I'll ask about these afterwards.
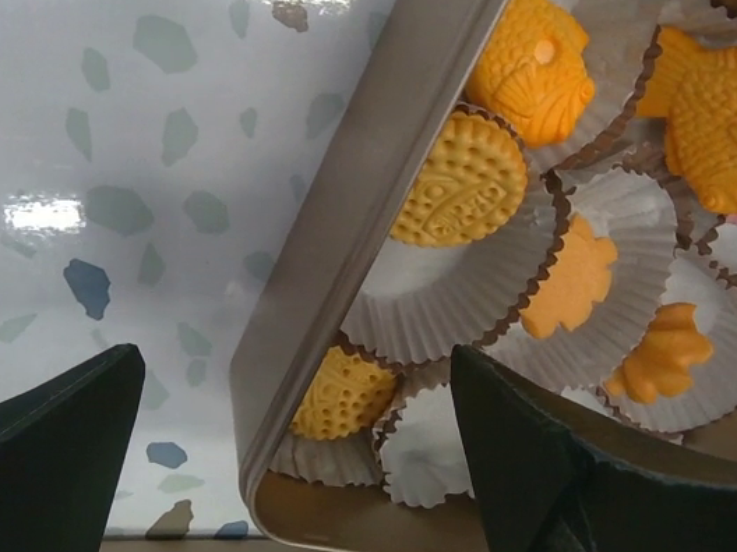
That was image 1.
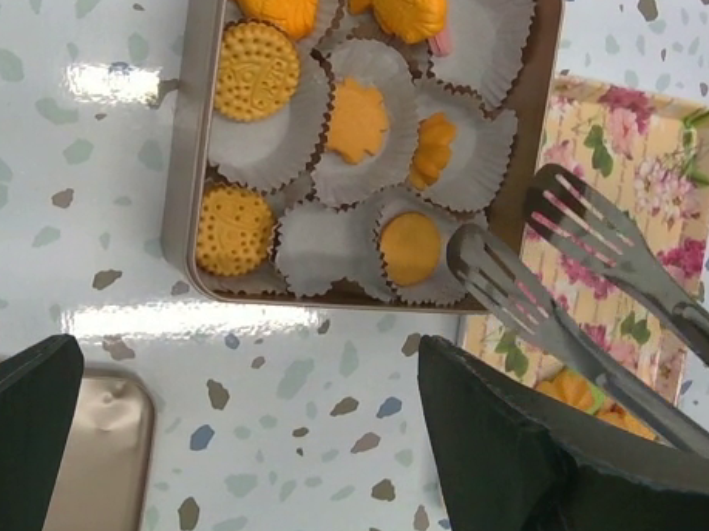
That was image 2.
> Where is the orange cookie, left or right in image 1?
Right
